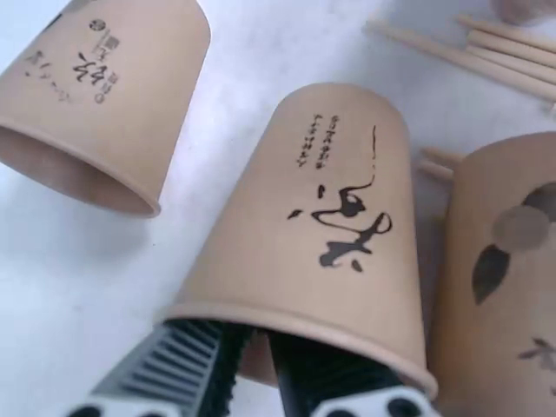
At what distance from the camera does point [369, 84] appear (mm)? Return JSON. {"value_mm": 180}
Can you tell me whether point [16, 379] or point [71, 117] is closer to the camera? Return JSON. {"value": "point [71, 117]"}
From where this photo was taken, how far away is the brown paper cup at pixel [321, 217] (mm)? Return JSON. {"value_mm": 99}
How far off is the brown paper cup at pixel [321, 217] from point [369, 84] (mm)? Return JSON. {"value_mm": 105}
What's the depth of point [4, 374] in this frame (mm)? Return JSON. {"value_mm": 169}
ok so point [536, 387] and point [135, 289], which one is further away from the camera in this shot
Return JSON. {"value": "point [135, 289]"}
Report the point-to-point distance between point [536, 387] and point [135, 289]. (Unit: mm) Return JSON. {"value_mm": 146}
camera to point [311, 312] distance pls
(Unit: mm) Return JSON. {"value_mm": 80}
